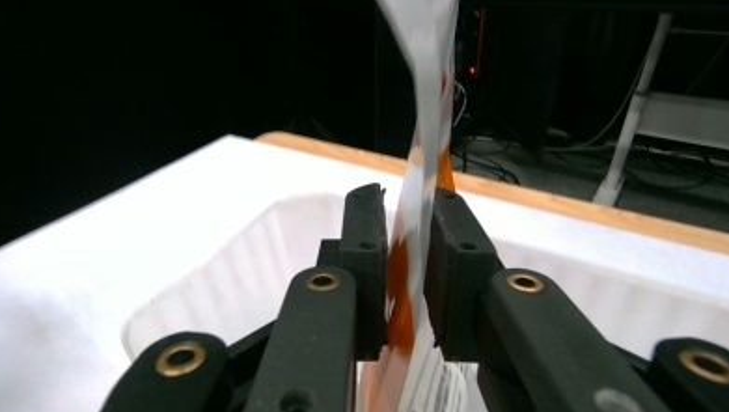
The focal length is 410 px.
1. Find out if the spot at (476, 133) is farther than 4 m from the camera
A: No
B: Yes
A
2. What distance separates the spot at (198, 94) from the camera?
A: 0.7 m
B: 1.2 m
B
3. Please report the distance between the lens and the spot at (312, 90).
A: 1.5 m
B: 1.0 m
C: 0.7 m
A
4. Looking at this photo, what's the depth of the spot at (640, 191)?
A: 1.5 m
B: 0.7 m
A
5. How far is the spot at (312, 90) away from the spot at (700, 360)?
A: 6.6 m
B: 3.2 m
C: 1.6 m
D: 0.8 m
C
